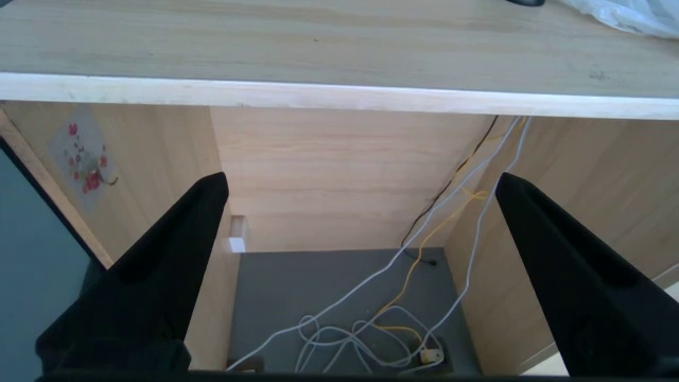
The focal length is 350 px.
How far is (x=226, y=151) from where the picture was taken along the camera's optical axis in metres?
0.914

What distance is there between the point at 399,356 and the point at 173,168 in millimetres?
876

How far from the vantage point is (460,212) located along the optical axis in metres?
1.206

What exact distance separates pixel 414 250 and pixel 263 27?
1.148m

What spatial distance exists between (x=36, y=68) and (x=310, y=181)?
0.829 m

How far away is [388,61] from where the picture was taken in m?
0.263

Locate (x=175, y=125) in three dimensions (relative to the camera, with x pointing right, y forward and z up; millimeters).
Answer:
(-291, 600, 131)

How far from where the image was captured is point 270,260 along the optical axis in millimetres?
1265

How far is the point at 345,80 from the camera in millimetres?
234

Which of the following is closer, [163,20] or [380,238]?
[163,20]

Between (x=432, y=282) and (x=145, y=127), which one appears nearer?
(x=145, y=127)

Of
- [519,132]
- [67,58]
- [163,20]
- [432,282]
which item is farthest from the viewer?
[432,282]

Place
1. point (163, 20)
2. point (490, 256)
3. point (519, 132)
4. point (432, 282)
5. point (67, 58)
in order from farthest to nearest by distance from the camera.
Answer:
point (432, 282) > point (490, 256) > point (519, 132) > point (163, 20) > point (67, 58)

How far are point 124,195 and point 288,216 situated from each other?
0.719 meters

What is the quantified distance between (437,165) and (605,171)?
0.420 meters

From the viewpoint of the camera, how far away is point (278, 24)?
0.294 meters

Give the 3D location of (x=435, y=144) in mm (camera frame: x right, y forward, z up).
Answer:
(251, 977, 157)

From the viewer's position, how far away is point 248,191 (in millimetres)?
1034

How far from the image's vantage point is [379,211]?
117.0 cm

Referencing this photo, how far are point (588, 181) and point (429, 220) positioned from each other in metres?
0.546

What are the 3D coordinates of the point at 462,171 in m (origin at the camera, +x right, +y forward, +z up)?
(0.349, 1.050, 0.090)

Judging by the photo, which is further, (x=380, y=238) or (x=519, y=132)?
(x=380, y=238)

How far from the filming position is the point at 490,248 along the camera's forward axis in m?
1.061
